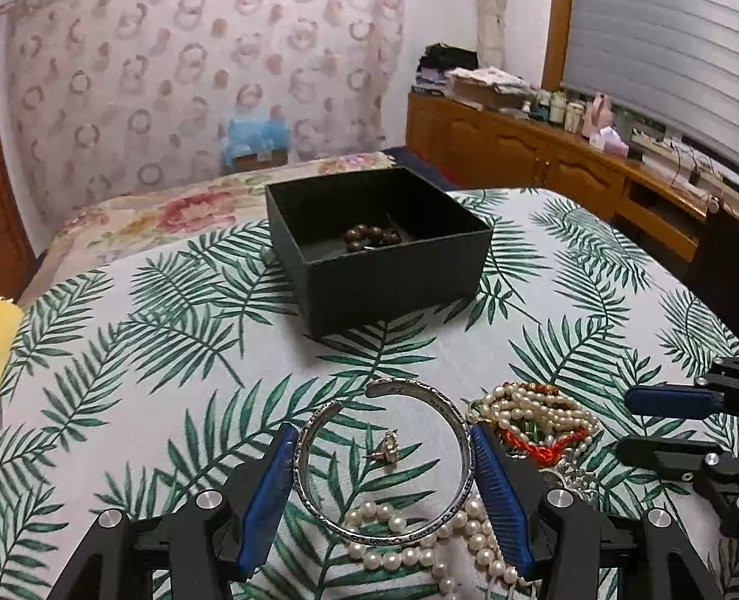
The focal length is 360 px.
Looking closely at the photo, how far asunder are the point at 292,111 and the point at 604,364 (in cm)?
209.1

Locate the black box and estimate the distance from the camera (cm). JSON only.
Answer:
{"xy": [386, 286], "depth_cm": 21.6}

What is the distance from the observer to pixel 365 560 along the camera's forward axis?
4.64 inches

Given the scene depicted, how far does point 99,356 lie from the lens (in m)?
0.200

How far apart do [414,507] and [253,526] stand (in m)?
0.096

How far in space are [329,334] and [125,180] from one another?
205.7 cm

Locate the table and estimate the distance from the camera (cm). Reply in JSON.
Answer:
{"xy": [153, 362], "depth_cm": 19.9}

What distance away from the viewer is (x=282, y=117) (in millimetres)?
1848

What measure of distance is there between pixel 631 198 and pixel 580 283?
1.123 meters

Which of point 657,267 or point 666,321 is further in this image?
point 657,267

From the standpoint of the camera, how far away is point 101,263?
0.788 meters

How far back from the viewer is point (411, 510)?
0.458ft

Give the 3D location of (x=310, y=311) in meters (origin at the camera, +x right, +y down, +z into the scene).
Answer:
(-0.034, 0.007, 0.205)

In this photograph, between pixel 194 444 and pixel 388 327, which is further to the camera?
pixel 388 327

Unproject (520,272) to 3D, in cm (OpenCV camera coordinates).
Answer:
(13.0, -2.6, 29.0)

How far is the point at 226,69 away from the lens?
1.544 meters

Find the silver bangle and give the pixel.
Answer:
[383,531]

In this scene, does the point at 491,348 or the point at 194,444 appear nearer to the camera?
the point at 194,444

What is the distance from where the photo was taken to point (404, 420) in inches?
6.99

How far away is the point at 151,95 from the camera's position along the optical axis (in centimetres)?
141.5
